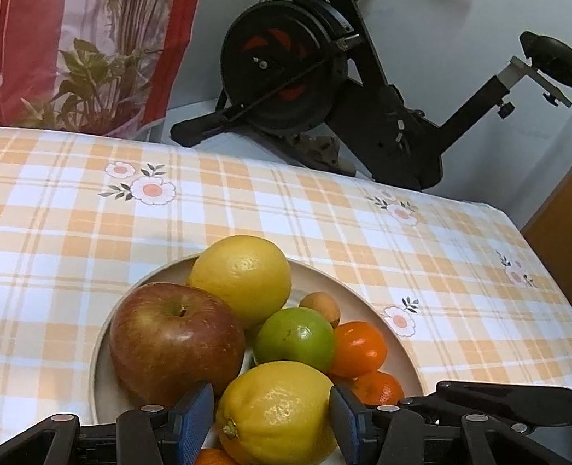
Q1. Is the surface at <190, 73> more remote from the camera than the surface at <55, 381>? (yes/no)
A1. Yes

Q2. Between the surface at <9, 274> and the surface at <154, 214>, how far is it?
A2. 4.8 in

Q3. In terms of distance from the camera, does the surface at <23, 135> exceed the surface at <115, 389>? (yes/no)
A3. Yes

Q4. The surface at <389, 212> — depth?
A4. 17.4 in

